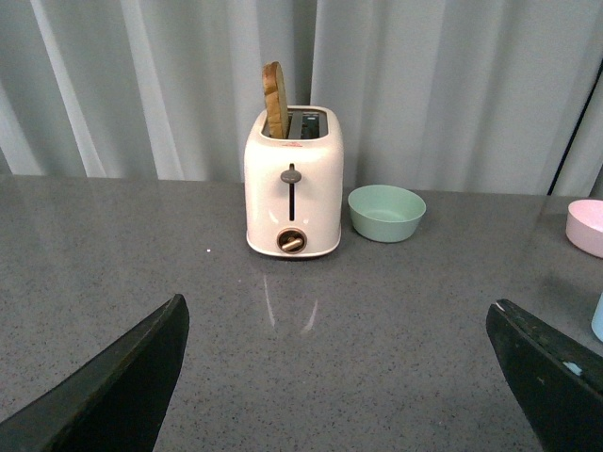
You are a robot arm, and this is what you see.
The camera is separated from the cups near (598,319) by 0.42 m.
Relative to the camera, point (440,69) sits at a depth of 0.61 m.
Looking at point (236,250) and point (452,380), the one further back is point (236,250).
The segment joining point (298,403) and the cups near (598,319) has a length of 0.36 m.
From point (105,212) to point (411,228) it is 0.51 m.
